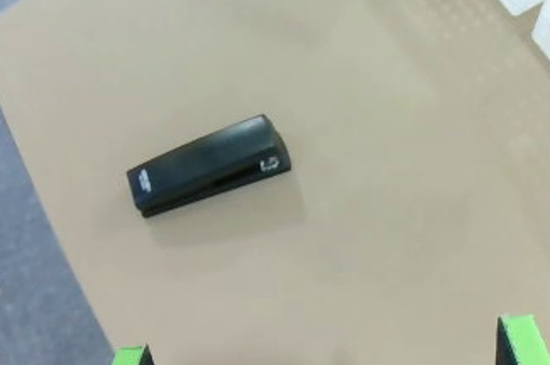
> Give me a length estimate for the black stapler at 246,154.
approx. 4 in
